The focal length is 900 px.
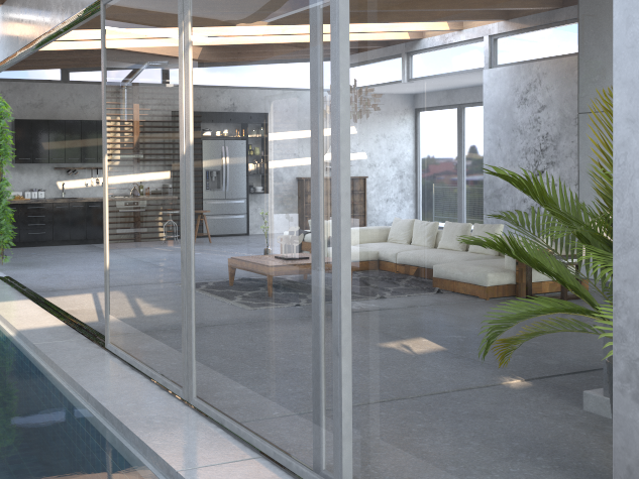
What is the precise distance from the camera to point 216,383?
16.4 ft

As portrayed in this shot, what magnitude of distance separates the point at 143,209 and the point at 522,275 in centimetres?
365

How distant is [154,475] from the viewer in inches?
171

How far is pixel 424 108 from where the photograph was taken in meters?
3.32

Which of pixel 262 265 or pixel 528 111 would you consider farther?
pixel 262 265

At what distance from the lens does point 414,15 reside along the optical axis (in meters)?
3.34

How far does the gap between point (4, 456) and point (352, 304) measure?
6.92 feet

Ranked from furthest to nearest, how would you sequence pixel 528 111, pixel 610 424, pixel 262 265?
1. pixel 262 265
2. pixel 528 111
3. pixel 610 424

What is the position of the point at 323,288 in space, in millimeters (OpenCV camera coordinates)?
(16, 212, 3885)

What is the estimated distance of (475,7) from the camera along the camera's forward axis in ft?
9.95

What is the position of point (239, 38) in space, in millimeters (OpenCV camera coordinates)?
(-410, -1032, 4538)

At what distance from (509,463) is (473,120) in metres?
1.14

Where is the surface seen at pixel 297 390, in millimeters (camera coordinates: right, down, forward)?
(-104, 691, 4148)

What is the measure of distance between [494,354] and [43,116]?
1463cm

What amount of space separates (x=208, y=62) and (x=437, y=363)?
239 centimetres

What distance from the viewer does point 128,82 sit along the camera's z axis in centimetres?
624

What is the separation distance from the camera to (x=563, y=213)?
2734 millimetres

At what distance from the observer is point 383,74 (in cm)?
355

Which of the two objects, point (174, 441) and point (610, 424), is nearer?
point (610, 424)

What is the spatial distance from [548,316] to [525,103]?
0.67 m

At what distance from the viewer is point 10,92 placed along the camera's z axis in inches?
628

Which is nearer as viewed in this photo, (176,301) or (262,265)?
(262,265)

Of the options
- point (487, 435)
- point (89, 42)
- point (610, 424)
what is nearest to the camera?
point (610, 424)
